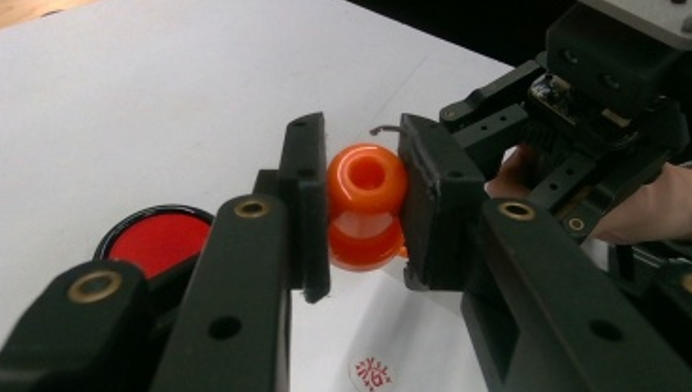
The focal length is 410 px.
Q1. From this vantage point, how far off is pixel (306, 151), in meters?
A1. In camera coordinates, pixel (306, 151) has a depth of 0.088m.

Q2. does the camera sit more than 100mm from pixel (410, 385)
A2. yes

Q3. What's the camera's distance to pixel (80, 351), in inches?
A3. The distance from the camera to pixel (80, 351) is 1.8in.

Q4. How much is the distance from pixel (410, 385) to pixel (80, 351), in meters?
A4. The distance of pixel (410, 385) from pixel (80, 351) is about 0.183m.

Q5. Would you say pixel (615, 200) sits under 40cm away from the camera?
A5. yes

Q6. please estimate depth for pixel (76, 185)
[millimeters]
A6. From where the picture was taken, pixel (76, 185) is about 235mm away.

